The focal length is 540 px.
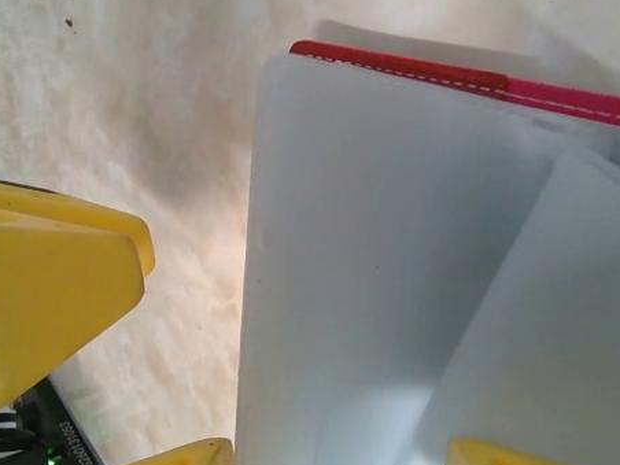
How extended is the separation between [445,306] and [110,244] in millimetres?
73

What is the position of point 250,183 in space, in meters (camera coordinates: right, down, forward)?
(-0.018, -0.015, 0.168)

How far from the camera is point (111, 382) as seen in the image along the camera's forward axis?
10.81 inches

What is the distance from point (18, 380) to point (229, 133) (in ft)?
0.328

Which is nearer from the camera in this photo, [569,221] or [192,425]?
[569,221]

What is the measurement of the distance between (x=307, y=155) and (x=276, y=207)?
0.021 meters

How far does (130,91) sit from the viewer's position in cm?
22.3

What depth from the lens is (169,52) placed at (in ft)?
0.644

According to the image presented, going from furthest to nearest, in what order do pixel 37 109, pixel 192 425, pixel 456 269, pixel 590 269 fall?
pixel 37 109, pixel 192 425, pixel 456 269, pixel 590 269

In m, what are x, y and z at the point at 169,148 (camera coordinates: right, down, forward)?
(-0.052, -0.031, 0.204)

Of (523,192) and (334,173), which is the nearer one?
(523,192)

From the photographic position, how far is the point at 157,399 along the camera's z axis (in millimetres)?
236

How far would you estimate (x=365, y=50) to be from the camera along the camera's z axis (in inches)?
5.04

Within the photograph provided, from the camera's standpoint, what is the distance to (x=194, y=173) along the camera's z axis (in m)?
0.192

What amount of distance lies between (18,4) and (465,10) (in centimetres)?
30.0

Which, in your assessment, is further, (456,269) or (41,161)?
(41,161)

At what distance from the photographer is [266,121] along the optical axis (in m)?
0.157

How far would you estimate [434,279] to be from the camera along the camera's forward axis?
12.1 centimetres

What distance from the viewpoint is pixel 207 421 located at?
0.204m

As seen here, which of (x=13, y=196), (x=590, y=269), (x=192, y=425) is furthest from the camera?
(x=192, y=425)

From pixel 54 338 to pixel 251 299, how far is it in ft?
0.264

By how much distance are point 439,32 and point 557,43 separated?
0.085 feet

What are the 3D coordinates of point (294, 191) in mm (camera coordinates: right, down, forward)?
(-4, -11, 153)
